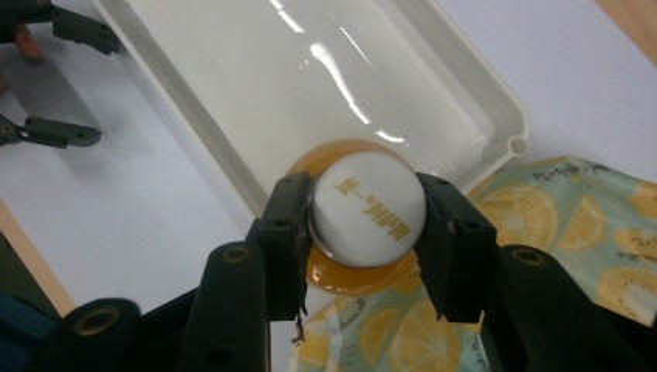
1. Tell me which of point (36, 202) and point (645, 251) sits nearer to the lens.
point (645, 251)
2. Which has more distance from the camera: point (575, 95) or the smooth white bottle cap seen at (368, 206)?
point (575, 95)
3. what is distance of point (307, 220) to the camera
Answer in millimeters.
94
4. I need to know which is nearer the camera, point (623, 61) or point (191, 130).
point (191, 130)
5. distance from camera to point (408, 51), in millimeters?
286
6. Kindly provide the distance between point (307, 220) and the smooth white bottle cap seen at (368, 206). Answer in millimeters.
17
